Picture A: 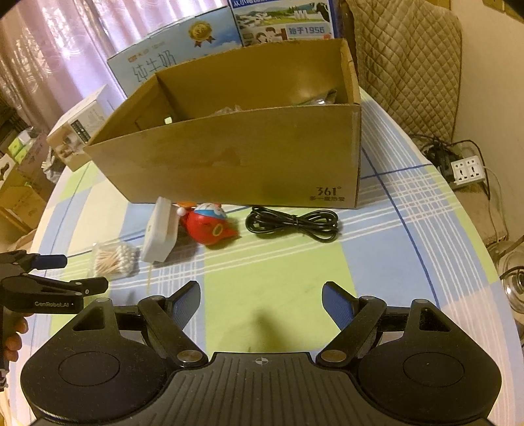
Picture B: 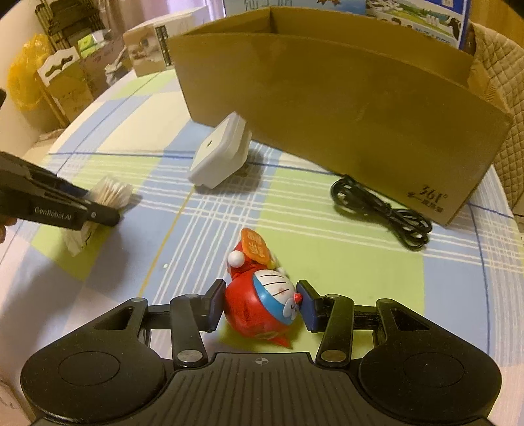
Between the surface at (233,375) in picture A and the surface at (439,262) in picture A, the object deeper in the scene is the surface at (439,262) in picture A.
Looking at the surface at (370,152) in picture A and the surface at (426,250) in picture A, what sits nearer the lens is the surface at (426,250) in picture A.
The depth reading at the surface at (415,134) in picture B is 14.5cm.
